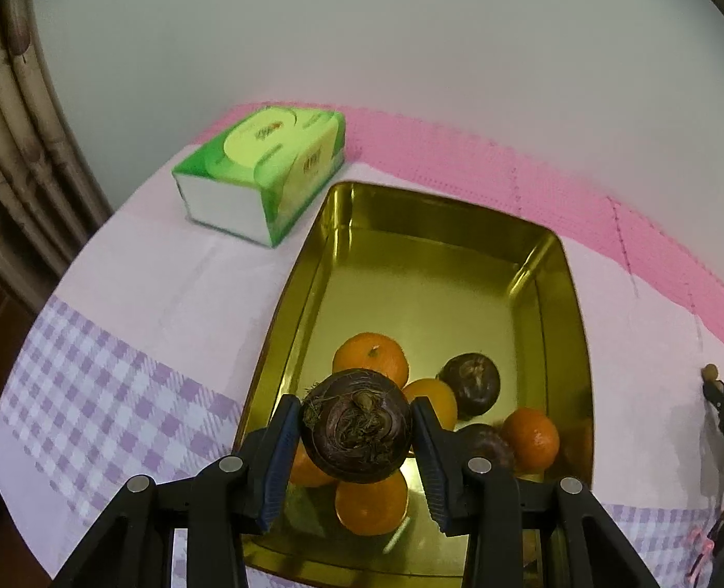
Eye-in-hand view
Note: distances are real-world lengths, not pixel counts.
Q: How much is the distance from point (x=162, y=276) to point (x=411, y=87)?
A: 0.362 meters
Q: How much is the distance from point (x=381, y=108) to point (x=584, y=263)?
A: 0.321 meters
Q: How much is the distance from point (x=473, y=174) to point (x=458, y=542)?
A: 0.341 meters
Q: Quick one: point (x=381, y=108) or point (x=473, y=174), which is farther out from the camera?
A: point (x=381, y=108)
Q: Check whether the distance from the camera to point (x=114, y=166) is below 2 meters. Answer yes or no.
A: yes
